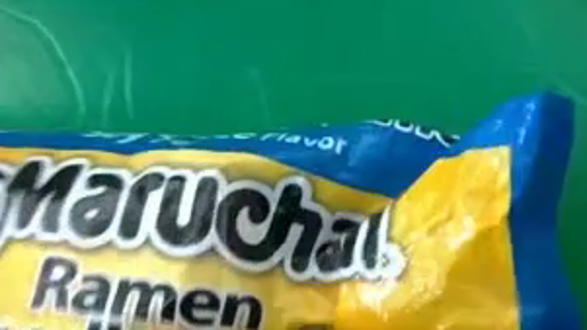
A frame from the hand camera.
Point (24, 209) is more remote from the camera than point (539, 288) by 3.2 cm.
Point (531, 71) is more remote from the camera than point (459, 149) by 2.5 cm.
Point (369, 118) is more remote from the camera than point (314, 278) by 2.6 cm.
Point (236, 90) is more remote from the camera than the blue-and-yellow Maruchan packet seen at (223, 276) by 3.7 cm.
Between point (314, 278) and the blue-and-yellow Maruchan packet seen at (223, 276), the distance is 1.4 cm.
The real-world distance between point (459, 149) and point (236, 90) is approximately 6.0 cm.
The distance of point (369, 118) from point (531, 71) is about 3.2 cm.
